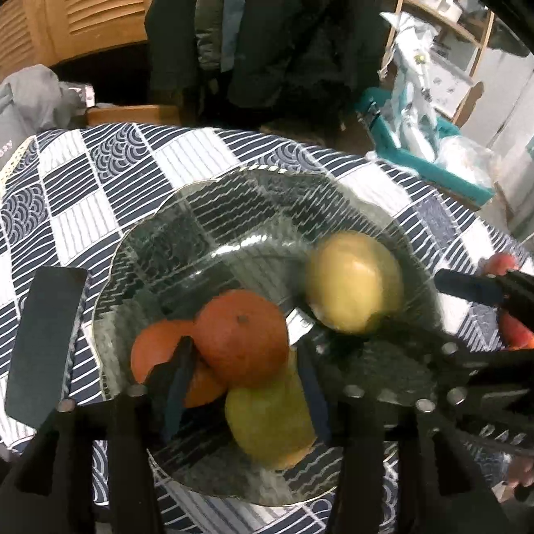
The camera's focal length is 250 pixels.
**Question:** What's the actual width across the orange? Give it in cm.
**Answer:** About 3.9 cm.

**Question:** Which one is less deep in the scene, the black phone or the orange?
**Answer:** The orange.

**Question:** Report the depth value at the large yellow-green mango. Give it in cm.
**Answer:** About 12.1 cm.

